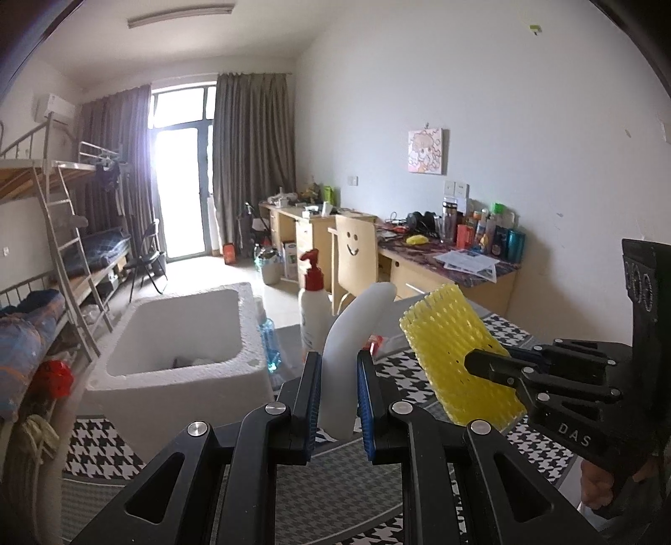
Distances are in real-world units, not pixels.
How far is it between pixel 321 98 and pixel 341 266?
229.8 centimetres

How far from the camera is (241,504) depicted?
4.1 centimetres

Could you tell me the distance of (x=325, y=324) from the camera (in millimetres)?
350

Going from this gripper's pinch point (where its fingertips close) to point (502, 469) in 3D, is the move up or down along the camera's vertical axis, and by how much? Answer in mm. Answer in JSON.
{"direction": "down", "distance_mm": 17}

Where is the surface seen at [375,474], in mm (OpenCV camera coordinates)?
(43, 210, 242)

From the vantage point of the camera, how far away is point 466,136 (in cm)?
111.0

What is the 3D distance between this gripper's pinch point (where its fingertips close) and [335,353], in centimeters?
1.0

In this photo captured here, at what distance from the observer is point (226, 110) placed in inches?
105.42

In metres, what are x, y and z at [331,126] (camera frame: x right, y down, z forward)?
(-0.070, -1.766, 2.358)

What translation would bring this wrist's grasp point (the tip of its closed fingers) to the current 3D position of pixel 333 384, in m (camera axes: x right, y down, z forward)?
(-0.002, 0.008, -0.015)

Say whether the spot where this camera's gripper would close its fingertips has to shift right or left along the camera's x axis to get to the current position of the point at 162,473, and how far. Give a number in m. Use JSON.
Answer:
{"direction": "left", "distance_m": 0.049}

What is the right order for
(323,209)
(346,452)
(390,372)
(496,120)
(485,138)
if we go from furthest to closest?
(323,209) > (485,138) > (496,120) > (390,372) > (346,452)

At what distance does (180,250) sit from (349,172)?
2690 mm

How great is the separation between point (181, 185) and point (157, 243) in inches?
35.88

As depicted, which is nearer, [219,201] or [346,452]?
[346,452]

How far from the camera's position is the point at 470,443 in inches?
2.38

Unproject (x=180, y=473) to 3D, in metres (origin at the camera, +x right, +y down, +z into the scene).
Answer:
(-0.043, 0.049, 0.047)

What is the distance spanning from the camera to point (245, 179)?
324.7 centimetres

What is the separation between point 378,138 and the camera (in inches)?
69.71

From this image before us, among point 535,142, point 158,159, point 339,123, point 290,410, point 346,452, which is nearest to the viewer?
point 290,410

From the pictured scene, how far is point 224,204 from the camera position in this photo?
3207 mm

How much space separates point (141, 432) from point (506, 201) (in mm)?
1465

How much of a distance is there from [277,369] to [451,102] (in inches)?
63.40

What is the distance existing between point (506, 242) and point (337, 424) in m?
1.263

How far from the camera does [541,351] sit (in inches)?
5.41

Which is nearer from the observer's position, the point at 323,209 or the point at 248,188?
the point at 323,209

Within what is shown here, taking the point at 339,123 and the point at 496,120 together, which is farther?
the point at 339,123
